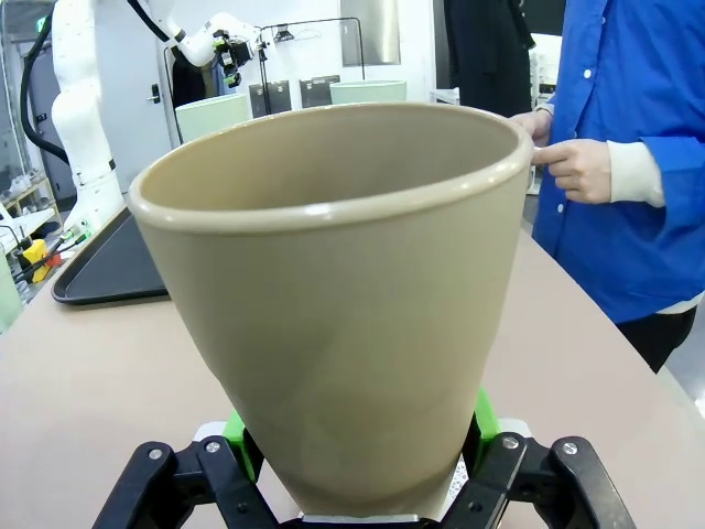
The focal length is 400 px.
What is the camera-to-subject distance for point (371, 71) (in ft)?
13.37

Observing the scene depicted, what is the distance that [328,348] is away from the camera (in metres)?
0.06

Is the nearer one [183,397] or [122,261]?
[183,397]

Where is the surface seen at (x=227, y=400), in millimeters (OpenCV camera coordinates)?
(-83, 81, 246)

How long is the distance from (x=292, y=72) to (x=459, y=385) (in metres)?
4.49

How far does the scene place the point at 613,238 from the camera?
0.46 m

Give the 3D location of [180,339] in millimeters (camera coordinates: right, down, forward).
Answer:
(-142, 51, 304)

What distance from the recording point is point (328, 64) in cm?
394.8

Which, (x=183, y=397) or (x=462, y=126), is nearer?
(x=462, y=126)

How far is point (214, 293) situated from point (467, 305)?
42 mm

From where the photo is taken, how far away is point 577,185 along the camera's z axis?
1.313 ft

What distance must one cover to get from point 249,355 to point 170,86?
4430mm

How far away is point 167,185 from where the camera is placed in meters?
0.09

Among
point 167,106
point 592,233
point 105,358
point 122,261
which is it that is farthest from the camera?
point 167,106

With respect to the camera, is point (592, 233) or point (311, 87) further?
point (311, 87)

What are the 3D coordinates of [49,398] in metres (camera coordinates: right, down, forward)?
(-0.243, 0.097, 0.244)

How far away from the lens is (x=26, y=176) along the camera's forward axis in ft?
7.85

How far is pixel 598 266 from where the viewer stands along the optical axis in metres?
0.49

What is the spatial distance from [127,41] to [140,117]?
3.019ft

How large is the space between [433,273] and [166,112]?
182.16 inches

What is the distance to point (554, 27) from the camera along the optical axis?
8.824 feet

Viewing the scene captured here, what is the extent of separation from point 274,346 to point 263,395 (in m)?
0.02

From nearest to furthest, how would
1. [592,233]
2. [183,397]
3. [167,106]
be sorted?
[183,397] → [592,233] → [167,106]
